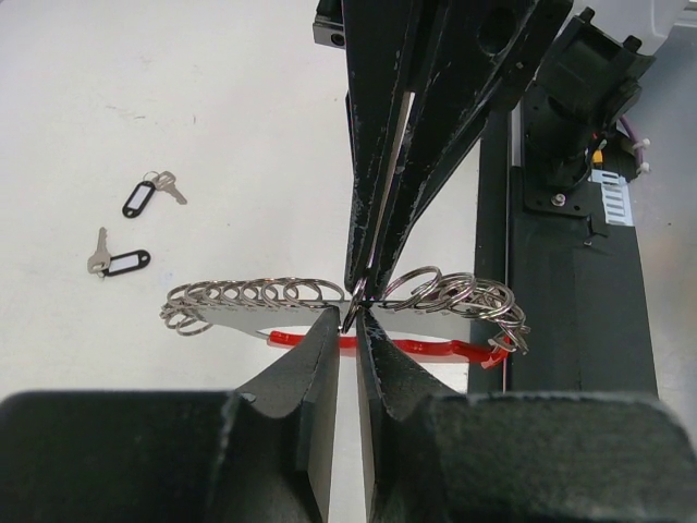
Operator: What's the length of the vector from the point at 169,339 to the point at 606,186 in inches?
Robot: 19.3
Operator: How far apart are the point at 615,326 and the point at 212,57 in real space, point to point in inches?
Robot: 22.6
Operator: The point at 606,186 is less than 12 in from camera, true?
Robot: no
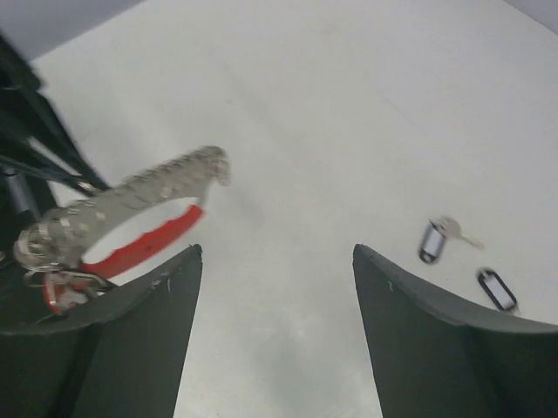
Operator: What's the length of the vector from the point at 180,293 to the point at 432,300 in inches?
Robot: 3.1
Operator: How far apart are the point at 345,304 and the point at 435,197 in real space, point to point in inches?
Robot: 6.6
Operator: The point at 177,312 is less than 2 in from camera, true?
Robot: no
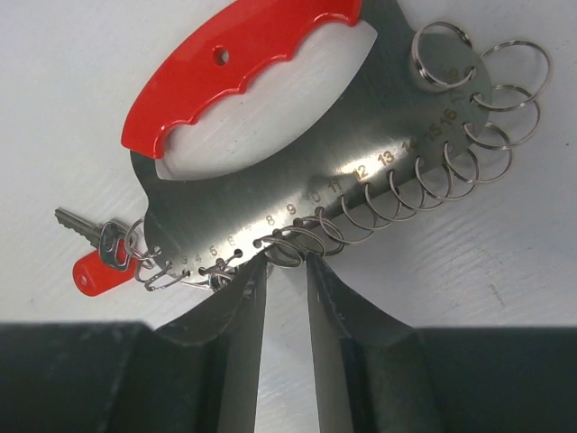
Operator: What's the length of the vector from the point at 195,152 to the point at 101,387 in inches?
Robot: 5.4
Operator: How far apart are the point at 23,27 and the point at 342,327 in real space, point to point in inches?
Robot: 7.8
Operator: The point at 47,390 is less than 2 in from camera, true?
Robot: yes
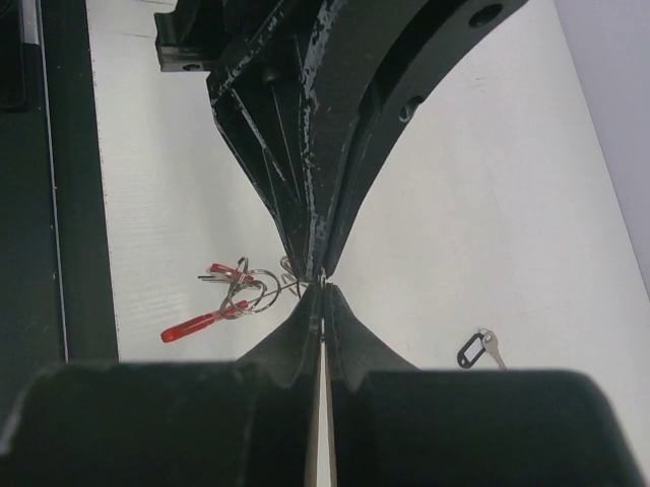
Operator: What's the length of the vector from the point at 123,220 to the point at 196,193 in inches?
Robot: 2.6
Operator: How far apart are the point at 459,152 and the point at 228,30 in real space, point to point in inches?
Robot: 17.1
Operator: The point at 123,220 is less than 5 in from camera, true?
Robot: no
